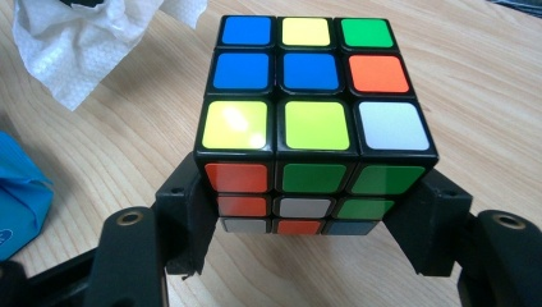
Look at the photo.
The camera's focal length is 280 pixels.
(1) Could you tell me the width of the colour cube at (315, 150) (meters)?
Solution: About 0.049 m.
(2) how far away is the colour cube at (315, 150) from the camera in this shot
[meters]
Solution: It's roughly 0.056 m from the lens.
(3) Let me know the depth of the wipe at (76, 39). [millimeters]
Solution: Looks like 160 mm.
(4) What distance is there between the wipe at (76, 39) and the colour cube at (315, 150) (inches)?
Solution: Just about 6.8 in.
